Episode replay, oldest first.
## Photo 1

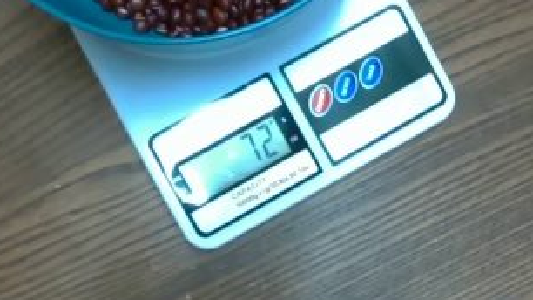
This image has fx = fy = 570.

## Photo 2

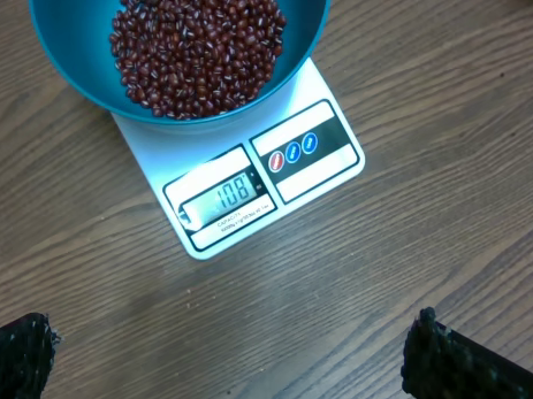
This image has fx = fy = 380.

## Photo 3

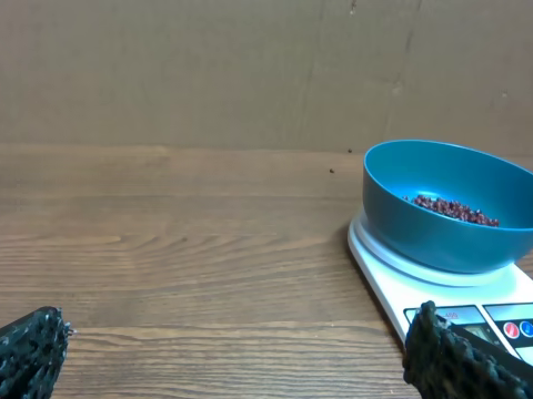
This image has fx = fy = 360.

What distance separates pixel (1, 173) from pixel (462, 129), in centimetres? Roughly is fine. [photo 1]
24cm.
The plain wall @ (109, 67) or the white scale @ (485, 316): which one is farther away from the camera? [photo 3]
The plain wall.
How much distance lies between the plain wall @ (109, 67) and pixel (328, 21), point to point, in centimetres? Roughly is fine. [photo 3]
33cm.
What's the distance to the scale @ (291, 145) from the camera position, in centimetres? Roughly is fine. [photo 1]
28cm.
